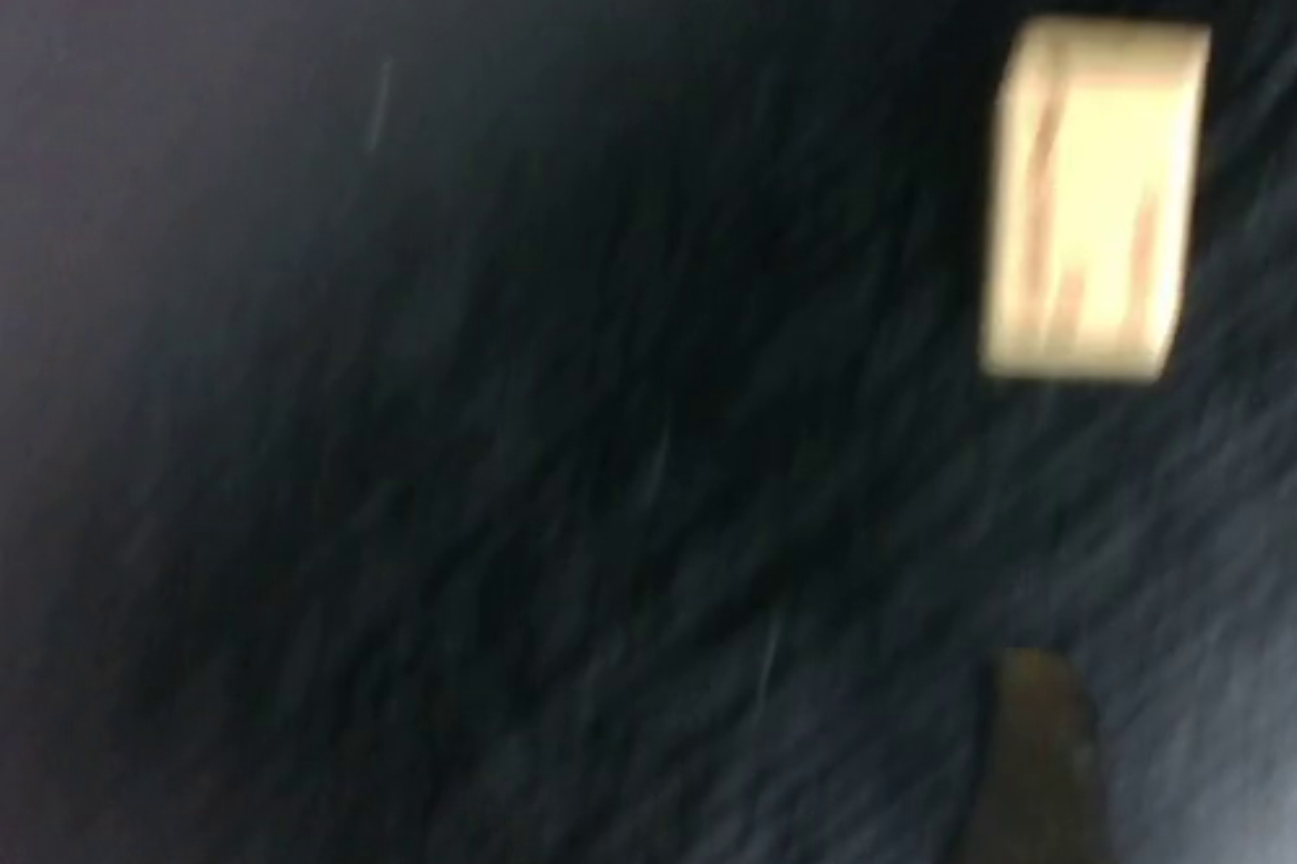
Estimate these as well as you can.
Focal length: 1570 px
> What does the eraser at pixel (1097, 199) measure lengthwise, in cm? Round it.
4
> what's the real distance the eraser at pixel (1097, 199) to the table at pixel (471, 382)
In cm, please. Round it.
8
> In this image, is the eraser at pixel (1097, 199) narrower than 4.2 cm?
yes
